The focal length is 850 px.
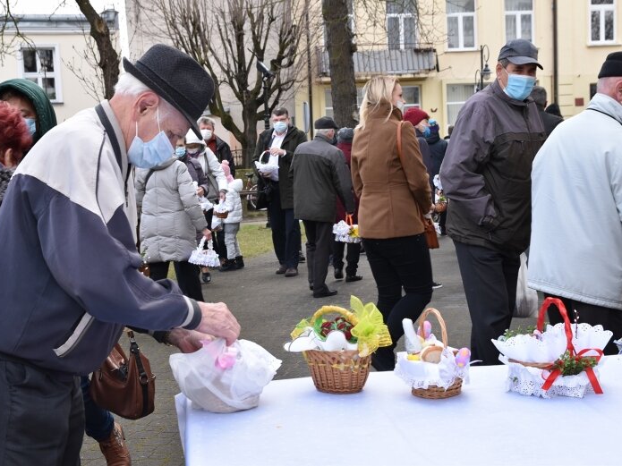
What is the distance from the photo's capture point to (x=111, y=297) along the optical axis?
2.39m

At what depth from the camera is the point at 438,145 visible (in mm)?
13619

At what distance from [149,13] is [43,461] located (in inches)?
1130

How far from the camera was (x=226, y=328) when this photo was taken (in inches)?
111

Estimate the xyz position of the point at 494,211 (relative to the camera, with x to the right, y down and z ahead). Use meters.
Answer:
(1.05, -0.12, 4.84)

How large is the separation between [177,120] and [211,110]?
28237mm

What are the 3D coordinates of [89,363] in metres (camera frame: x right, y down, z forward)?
(-0.69, 0.41, 2.64)

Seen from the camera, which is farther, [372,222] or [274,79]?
[274,79]

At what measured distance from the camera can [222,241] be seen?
41.4 ft

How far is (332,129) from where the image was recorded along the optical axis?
32.5 feet

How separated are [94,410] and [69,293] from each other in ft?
5.50

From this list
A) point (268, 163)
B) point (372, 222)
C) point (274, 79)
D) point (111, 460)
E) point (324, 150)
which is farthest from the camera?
point (274, 79)

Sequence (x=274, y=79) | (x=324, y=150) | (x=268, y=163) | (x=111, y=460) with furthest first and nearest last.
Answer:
(x=274, y=79) > (x=268, y=163) > (x=324, y=150) > (x=111, y=460)

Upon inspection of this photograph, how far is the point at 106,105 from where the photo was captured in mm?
2676

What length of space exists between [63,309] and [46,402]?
316 millimetres

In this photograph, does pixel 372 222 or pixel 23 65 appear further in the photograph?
pixel 23 65

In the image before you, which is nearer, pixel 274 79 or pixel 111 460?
pixel 111 460

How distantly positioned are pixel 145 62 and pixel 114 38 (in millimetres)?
27557

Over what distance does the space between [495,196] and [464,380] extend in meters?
2.02

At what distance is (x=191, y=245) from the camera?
778 centimetres

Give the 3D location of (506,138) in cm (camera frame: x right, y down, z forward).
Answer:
(112, -54, 485)

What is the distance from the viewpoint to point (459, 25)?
33356 millimetres

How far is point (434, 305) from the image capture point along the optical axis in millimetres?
8582
